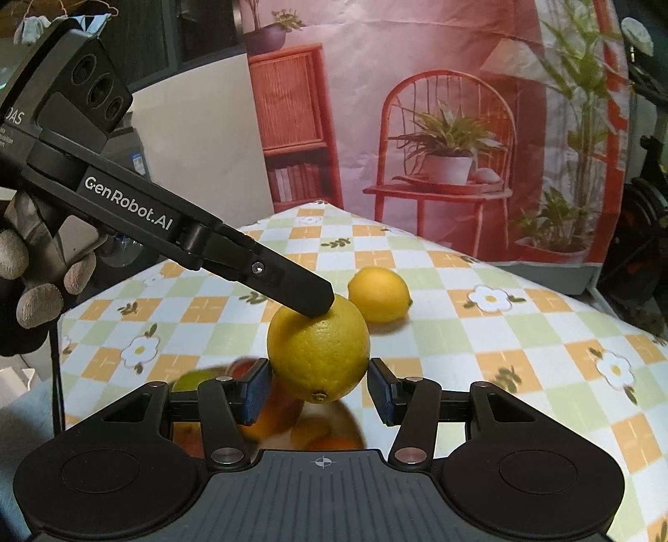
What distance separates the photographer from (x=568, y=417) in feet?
0.606

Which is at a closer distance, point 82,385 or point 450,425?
point 450,425

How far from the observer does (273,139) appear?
800 mm

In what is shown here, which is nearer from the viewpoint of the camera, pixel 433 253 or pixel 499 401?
pixel 499 401

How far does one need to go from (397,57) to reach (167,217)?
0.838 metres

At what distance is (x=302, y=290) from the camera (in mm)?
131

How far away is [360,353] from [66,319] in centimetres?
52.7

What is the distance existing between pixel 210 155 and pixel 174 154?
0.577 feet

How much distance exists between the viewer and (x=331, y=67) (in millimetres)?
665

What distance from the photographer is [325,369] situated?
0.126m

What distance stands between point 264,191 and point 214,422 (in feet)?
3.997

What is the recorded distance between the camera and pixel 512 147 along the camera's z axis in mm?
709

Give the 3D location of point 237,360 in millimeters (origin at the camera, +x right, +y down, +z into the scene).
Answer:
(-82, 68, 299)

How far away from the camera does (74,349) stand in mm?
337

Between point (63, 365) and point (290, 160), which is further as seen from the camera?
point (290, 160)

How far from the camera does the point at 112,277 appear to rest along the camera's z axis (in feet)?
3.149

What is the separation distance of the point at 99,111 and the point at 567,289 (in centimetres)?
136.7

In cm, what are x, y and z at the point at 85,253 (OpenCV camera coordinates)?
(-11.8, -1.9, 12.4)

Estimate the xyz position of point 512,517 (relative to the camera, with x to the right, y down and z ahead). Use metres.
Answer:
(0.031, 0.036, 0.033)

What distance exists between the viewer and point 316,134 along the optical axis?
781 mm

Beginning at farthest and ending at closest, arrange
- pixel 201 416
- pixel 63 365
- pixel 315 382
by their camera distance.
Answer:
1. pixel 63 365
2. pixel 315 382
3. pixel 201 416

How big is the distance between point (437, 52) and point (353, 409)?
2.820 feet

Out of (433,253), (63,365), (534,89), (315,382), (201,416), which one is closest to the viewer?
(201,416)
